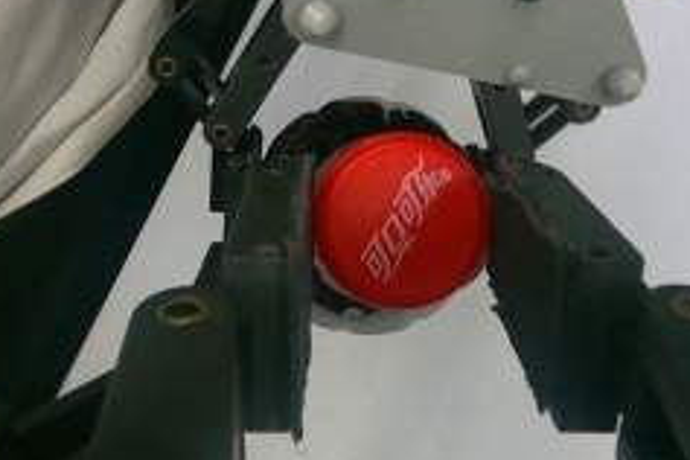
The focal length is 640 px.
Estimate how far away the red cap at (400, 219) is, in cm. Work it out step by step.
Physical size ≈ 2.7 cm
Endpoints: (400, 132), (400, 310)
Apparent size = 310 − 132 = 178 px
Depth = focal length × physical size ÷ apparent size = 640 × 2.7 ÷ 178 = 9.7 cm
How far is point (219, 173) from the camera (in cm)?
17.7
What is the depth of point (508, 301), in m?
0.09
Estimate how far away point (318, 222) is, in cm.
9.8
